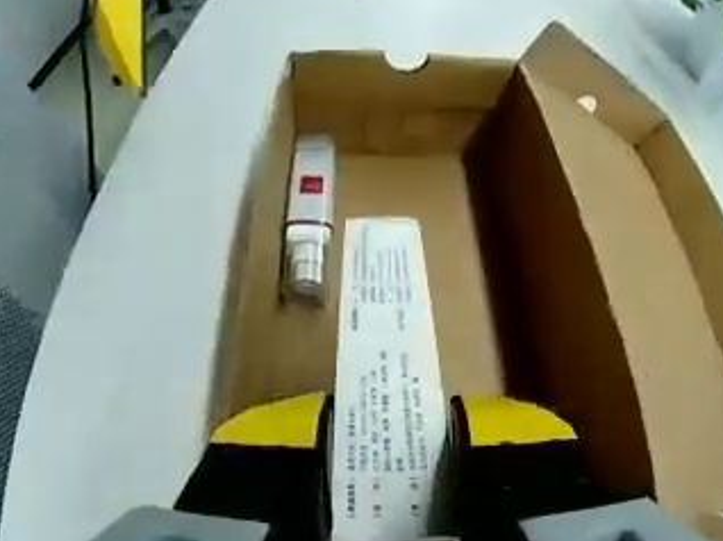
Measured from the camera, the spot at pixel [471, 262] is 299 millimetres away.
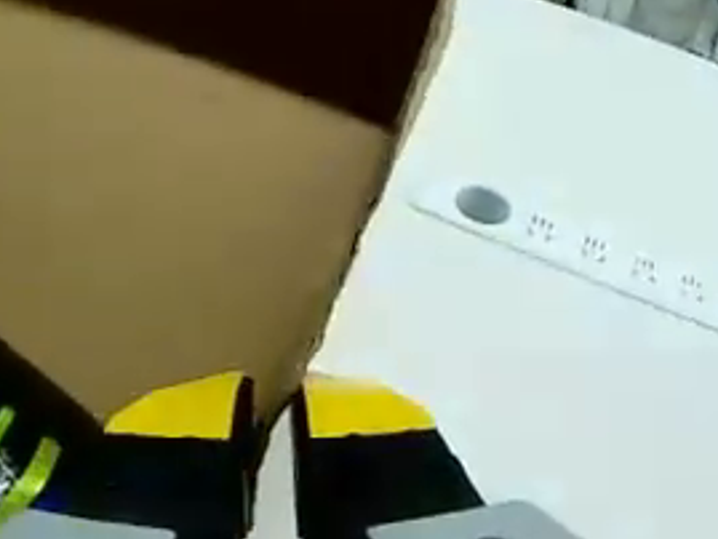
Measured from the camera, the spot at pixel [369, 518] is 74 millimetres away.
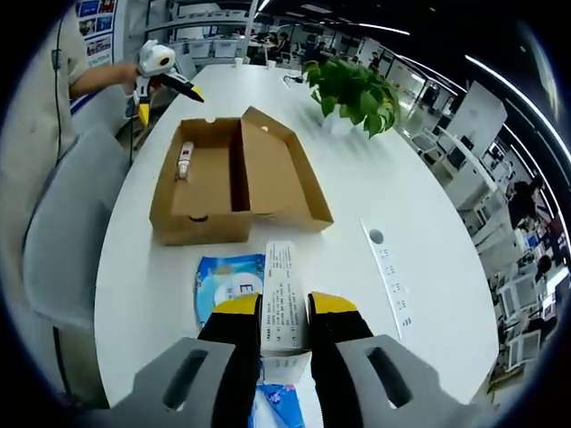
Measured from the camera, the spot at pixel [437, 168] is 2727 millimetres away.
